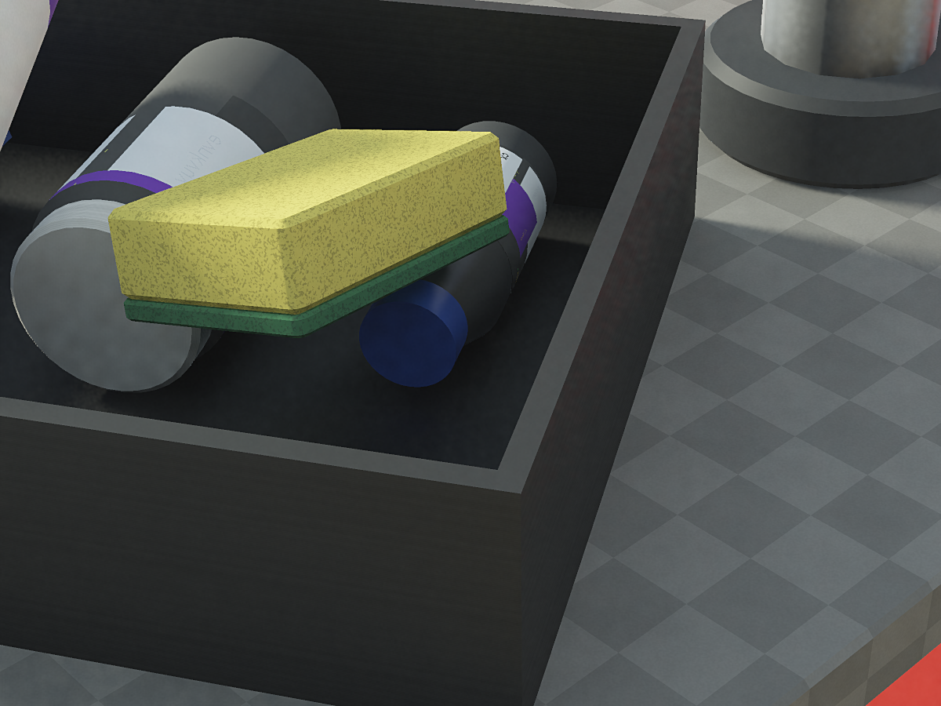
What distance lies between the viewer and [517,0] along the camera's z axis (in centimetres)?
80.2

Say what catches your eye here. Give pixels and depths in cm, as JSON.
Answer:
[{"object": "sponge", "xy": [309, 230], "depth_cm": 44.9}]

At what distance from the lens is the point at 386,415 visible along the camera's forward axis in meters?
0.535

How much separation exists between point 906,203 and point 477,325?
188 millimetres

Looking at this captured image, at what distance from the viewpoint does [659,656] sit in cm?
45.2

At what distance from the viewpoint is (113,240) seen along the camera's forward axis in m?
0.478

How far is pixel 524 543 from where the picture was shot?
39.9 centimetres

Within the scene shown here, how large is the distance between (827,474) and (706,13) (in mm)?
329

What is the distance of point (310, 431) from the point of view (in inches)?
20.83

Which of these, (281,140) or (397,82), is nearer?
(281,140)

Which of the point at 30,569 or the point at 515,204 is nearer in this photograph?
the point at 30,569

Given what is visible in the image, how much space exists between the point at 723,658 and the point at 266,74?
0.836 feet

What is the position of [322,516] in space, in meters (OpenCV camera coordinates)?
(-0.034, 0.037, 0.406)

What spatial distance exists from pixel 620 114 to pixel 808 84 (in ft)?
0.255

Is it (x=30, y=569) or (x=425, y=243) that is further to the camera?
(x=425, y=243)

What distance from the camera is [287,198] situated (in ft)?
1.523

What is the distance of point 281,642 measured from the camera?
43.2cm

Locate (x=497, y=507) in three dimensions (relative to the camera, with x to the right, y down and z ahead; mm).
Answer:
(6, 34, 391)
